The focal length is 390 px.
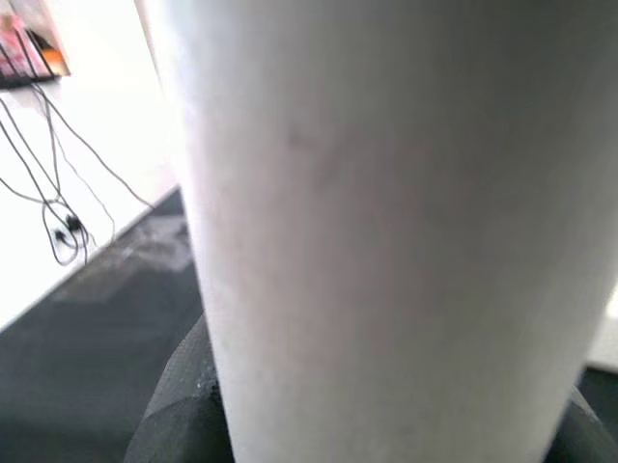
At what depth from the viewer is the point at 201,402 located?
63mm

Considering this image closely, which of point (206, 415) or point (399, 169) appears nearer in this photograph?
point (399, 169)

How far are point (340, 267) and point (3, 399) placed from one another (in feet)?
0.898

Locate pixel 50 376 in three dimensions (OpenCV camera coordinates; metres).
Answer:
(-0.158, 0.090, 0.237)

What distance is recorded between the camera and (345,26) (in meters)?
0.037

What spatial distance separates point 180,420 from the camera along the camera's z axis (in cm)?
6.0

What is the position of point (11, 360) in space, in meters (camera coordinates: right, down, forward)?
(-0.196, 0.086, 0.255)

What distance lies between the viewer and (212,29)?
4.1 centimetres

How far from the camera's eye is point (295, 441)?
61 millimetres

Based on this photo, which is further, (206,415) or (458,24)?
(206,415)

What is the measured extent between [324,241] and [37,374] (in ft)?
0.894

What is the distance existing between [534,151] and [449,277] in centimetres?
1.6

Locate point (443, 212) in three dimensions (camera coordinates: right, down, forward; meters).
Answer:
(0.014, -0.002, 0.042)

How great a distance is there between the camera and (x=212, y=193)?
0.050m

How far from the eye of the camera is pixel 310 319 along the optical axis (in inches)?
1.97

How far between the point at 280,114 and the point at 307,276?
0.063 ft

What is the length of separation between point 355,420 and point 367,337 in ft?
0.051

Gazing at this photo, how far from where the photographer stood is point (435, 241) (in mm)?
43

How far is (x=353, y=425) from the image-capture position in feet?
0.186
